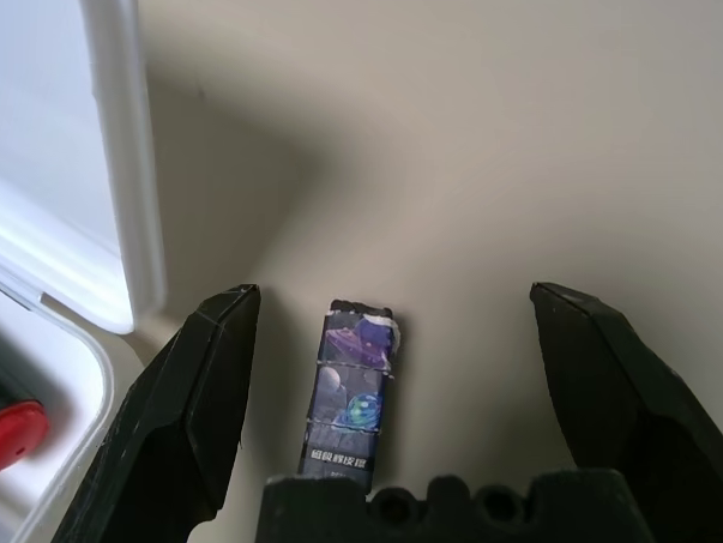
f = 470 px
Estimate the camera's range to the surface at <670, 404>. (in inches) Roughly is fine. 3 in.
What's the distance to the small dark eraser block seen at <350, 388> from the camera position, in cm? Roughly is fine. 11 cm.
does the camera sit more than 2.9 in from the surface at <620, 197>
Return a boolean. True
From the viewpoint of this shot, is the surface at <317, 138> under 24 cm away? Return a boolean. True
